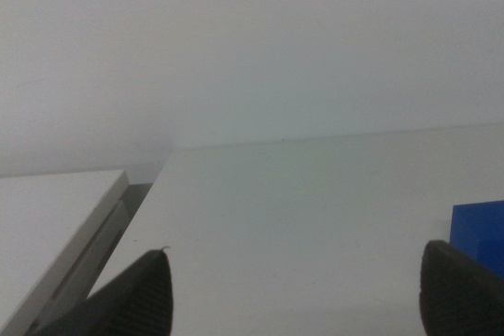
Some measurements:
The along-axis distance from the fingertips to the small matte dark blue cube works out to 17.6 centimetres.
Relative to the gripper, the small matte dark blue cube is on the right.
